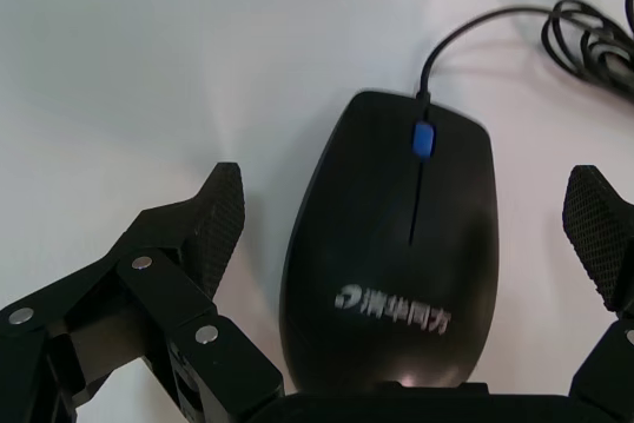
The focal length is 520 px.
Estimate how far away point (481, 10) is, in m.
0.224
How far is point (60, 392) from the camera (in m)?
0.083
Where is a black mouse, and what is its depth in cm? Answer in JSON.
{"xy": [393, 255], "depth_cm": 13.4}
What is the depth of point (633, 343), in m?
0.079
